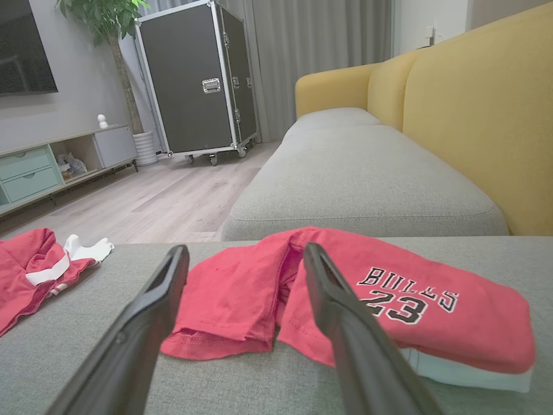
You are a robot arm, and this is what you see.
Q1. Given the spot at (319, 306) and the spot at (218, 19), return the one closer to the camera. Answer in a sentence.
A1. Of the spot at (218, 19) and the spot at (319, 306), the one nearer the lens is the spot at (319, 306).

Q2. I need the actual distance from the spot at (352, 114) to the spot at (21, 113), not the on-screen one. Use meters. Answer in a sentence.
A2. The spot at (352, 114) and the spot at (21, 113) are 2.54 m apart.

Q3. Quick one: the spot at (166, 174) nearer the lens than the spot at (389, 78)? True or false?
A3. False

